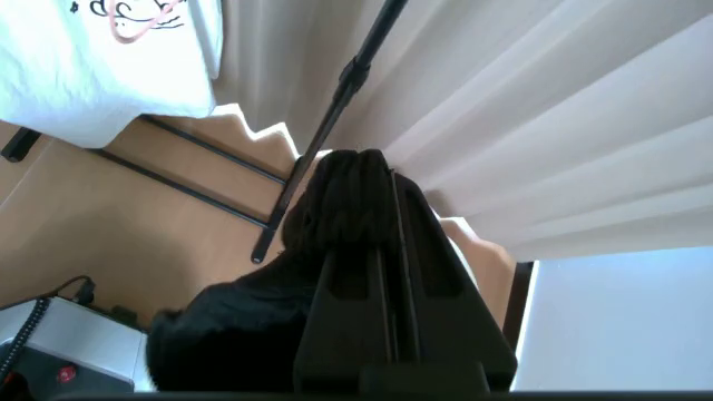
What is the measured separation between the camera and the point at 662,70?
1.795ft

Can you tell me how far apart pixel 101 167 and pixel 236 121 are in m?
0.439

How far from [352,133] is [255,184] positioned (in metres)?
0.381

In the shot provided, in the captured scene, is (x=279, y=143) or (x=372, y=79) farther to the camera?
(x=279, y=143)

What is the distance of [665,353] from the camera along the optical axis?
0.887m

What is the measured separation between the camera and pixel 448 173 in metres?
1.045

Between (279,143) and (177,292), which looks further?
(279,143)

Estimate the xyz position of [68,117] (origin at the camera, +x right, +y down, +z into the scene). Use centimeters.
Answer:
(-55.4, -16.0, 70.0)

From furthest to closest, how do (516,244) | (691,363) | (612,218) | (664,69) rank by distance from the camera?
(516,244) → (612,218) → (691,363) → (664,69)

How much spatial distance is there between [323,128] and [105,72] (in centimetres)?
44.6

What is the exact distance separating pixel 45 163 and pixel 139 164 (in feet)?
0.818

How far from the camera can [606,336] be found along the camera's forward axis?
1.039 meters

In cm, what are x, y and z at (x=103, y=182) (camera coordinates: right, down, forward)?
(-76.6, -5.5, 110.2)

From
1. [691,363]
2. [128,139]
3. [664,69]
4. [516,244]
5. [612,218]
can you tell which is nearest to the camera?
[664,69]

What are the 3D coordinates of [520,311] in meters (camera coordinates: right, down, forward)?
(0.638, 0.426, 1.386)

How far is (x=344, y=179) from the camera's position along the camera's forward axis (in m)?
0.103

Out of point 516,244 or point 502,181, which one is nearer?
point 502,181

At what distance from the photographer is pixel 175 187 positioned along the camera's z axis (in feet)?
3.806

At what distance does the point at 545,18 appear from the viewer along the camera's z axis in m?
0.529

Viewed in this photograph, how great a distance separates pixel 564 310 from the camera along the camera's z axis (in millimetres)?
1211

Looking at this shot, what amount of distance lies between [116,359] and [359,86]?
78.5 centimetres

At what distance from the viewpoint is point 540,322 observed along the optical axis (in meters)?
1.275

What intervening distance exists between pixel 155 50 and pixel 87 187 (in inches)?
25.11
